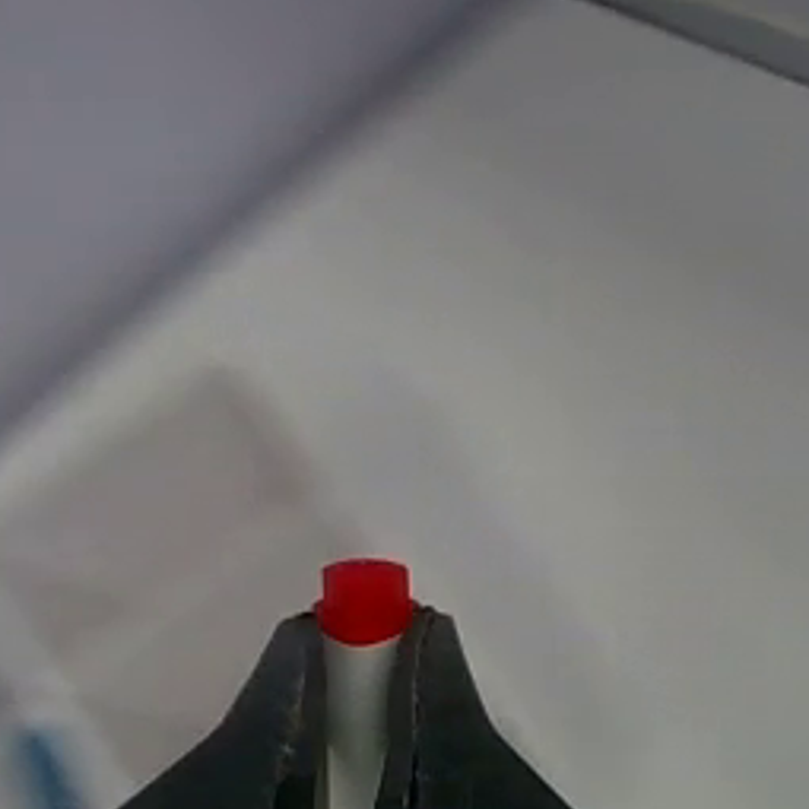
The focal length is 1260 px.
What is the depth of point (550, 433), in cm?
47.7
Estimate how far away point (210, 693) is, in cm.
36.0
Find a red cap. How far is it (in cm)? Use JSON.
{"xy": [366, 594], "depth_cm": 14.1}
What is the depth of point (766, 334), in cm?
47.2
